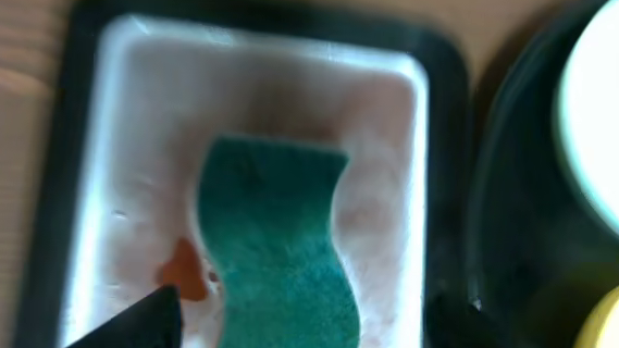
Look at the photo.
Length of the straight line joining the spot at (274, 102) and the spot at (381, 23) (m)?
0.08
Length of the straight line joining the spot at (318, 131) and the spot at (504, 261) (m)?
0.14
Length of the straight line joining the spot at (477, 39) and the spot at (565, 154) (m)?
0.09
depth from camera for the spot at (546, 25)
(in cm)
24
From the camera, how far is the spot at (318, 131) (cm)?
20
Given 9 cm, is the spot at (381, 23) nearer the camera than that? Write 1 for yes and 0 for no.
0
